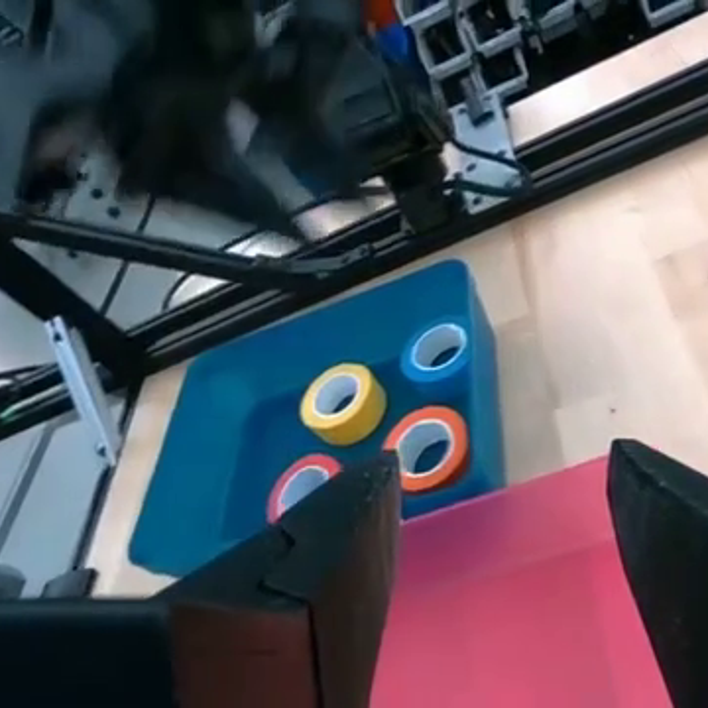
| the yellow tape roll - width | 5.9cm. |
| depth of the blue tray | 53.3cm. |
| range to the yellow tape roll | 49.2cm. |
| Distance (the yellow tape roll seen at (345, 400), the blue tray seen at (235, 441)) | 11.4cm. |
